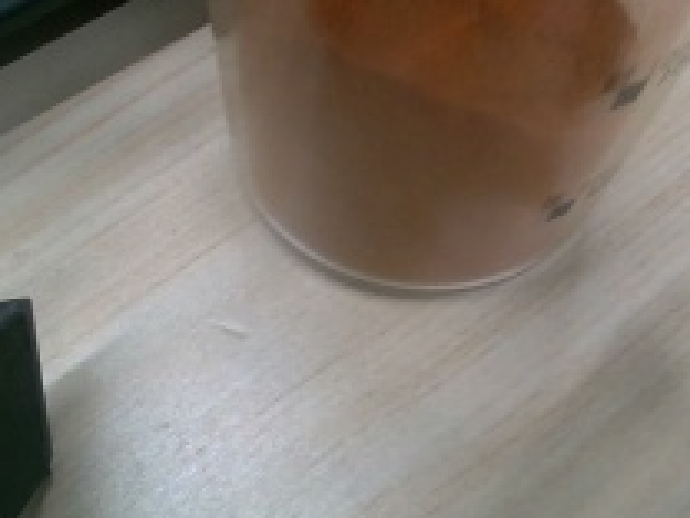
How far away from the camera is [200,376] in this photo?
8.5cm

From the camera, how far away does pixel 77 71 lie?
0.350 feet

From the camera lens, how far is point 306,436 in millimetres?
83

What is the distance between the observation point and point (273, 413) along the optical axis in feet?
0.274

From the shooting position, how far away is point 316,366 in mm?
87

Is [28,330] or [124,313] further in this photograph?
[124,313]

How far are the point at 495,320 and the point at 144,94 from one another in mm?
60

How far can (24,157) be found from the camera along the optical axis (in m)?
0.099

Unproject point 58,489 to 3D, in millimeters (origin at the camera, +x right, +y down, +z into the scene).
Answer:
(-32, 26, 78)

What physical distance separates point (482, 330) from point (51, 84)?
0.234ft

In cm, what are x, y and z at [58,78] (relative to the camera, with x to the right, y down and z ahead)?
(-4.3, -2.7, 10.6)

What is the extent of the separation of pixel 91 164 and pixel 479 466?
0.065m

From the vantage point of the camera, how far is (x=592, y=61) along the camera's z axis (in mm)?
57

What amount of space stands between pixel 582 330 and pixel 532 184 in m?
0.027

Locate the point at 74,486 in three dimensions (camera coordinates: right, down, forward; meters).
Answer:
(-0.030, 0.025, 0.079)

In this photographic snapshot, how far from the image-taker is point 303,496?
0.079m

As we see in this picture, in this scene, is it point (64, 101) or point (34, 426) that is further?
point (64, 101)

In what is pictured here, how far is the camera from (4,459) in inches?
2.51

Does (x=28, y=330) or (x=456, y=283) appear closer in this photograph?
(x=28, y=330)
